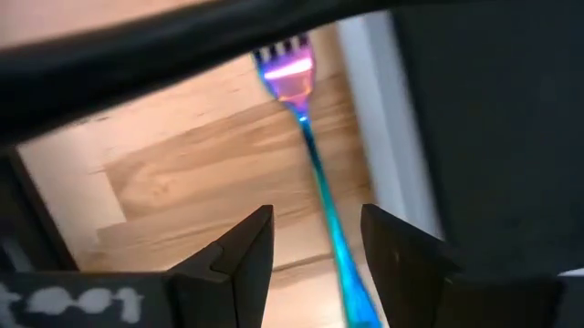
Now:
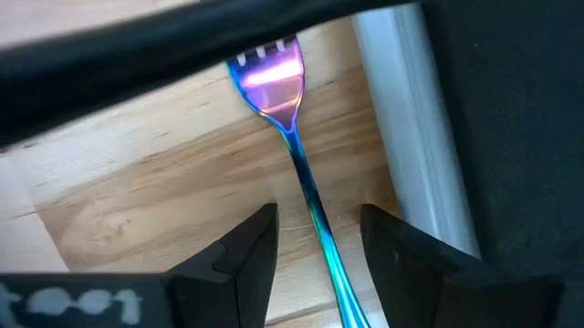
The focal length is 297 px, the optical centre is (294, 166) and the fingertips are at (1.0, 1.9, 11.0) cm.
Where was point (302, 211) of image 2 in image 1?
[308, 178]
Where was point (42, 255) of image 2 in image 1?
[105, 205]
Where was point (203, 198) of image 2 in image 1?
[233, 164]
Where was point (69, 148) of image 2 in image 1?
[132, 122]
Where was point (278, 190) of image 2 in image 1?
[290, 161]
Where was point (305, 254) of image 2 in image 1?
[309, 213]
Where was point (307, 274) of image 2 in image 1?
[311, 229]
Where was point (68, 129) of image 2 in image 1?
[132, 106]
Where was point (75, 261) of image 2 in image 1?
[131, 210]
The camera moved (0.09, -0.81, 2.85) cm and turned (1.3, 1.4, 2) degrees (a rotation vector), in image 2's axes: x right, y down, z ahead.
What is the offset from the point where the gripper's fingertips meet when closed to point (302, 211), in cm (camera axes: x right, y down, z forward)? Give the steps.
Match in image 1: (308, 178)
Lens distortion: small
Without the rotation = (308, 178) rotated by (-1.3, -1.4, -2) degrees = (301, 184)
Disparity in y = 184 − 211 = -27 px
Pixels from centre = 184 − 166 = 18 px
Depth = (focal length × move down − pixels from centre × move ahead) ÷ disparity = (297 × (-0.81) − 18 × 2.85) ÷ (-27) = (-240.57 − 51.3) ÷ (-27) = -291.87 ÷ (-27) = 10.8 cm
Right of the camera = (x − centre x) × depth ÷ focal length = (302 − 294) × 10.8 ÷ 297 = 0.3 cm
Down from the camera = (y − centre y) × depth ÷ focal length = (211 − 166) × 10.8 ÷ 297 = 1.6 cm
Offset = (right, down, depth) − fingertips = (0.3, 1.6, 10.8) − (1.0, 1.9, 11.0) = (-0.7, -0.3, -0.2) cm
Between the fingers? yes
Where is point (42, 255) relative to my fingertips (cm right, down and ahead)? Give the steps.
Match in image 1: (105, 205)
Lens distortion: small
Without the rotation = (105, 205) rotated by (-1.3, -1.4, -2) degrees = (96, 219)
Disparity in x = 96 − 42 = 54 px
Pixels from centre = 96 − 294 = -198 px
Depth = (focal length × move right − pixels from centre × move ahead) ÷ disparity = (297 × 0.09 − (-198) × 2.85) ÷ 54 = (26.73 − (-564.3)) ÷ 54 = 591.03 ÷ 54 = 10.9 cm
Right of the camera ≈ -9.4 cm
Down from the camera ≈ 3.3 cm
Offset = (right, down, depth) − fingertips = (-9.4, 3.3, 10.9) − (1.0, 1.9, 11.0) = (-10.4, 1.4, -0.1) cm
Between the fingers? no
